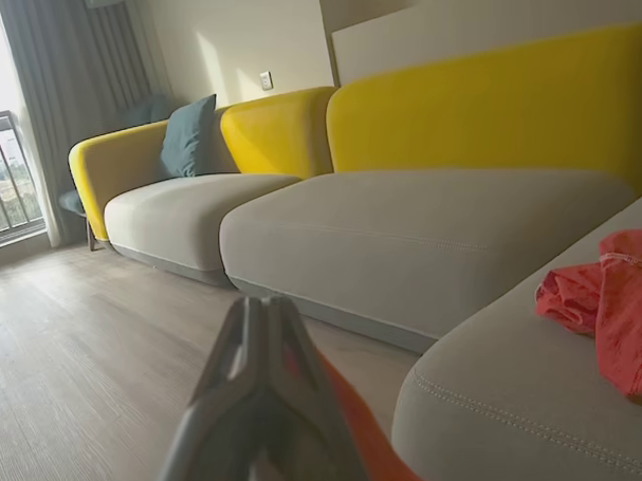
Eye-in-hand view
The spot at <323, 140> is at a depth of 2.06 metres.
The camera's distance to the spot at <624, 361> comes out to 0.51 metres.
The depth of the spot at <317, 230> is 1.36 metres.
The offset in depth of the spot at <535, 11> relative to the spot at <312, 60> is -0.76 metres.
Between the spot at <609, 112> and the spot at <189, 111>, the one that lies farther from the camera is the spot at <189, 111>.
